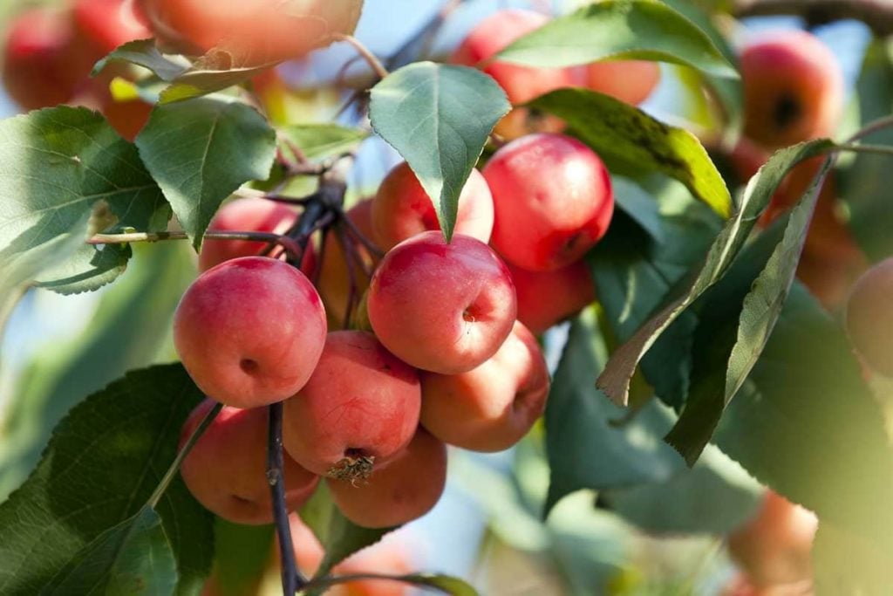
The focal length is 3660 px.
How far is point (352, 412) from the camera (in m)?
0.766
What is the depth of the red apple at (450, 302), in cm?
76.0
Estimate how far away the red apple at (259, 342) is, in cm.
75.1
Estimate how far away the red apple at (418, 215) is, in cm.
78.5
